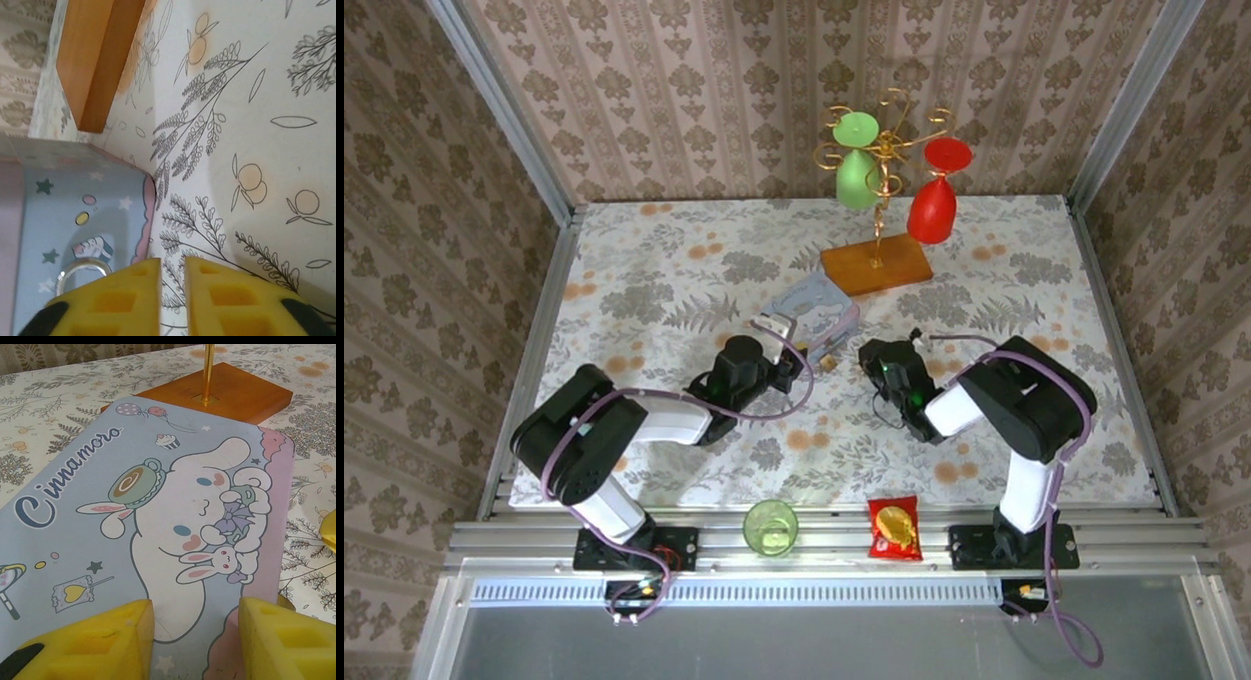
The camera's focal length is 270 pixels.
- finger alignment to the tin @ x=139, y=505: 2.8 centimeters left / 1.5 centimeters up.
